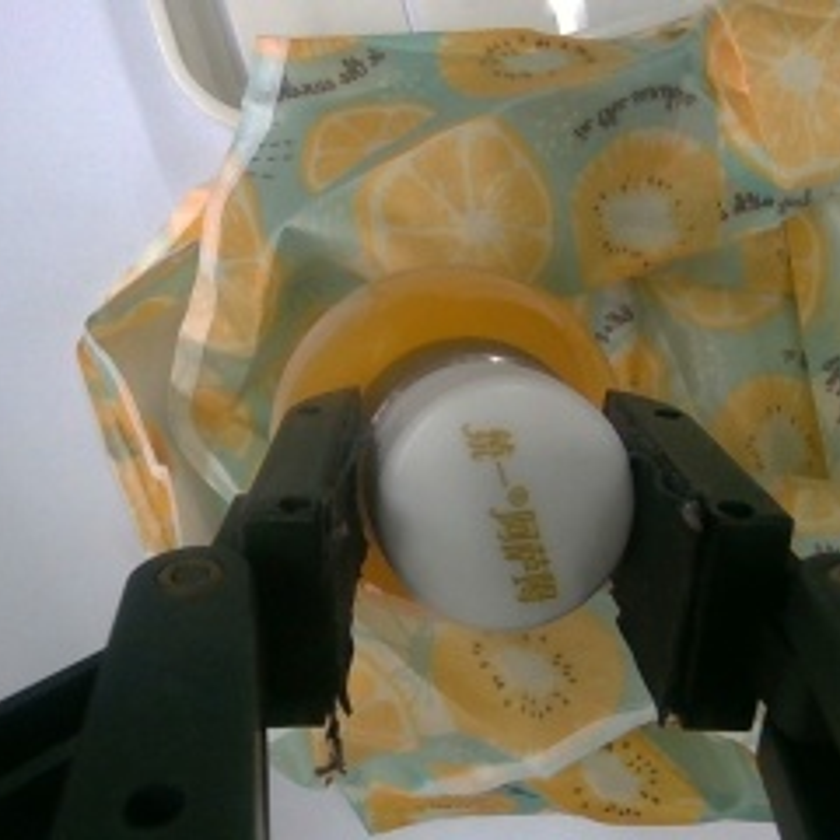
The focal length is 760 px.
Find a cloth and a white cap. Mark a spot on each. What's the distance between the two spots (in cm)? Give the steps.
Cloth: at (817, 187), depth ≈ 19.1 cm
White cap: at (502, 495), depth ≈ 8.9 cm
Gap across the image ≈ 11.5 cm
Depth gap = 19.1 - 8.9 = 10.2 cm
Distance = √(gap across the image² + depth gap²) = √(11.5² + 10.2²) = 15.4 cm
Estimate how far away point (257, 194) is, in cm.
17.5
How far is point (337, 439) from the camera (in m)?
0.093
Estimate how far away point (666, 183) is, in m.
0.193
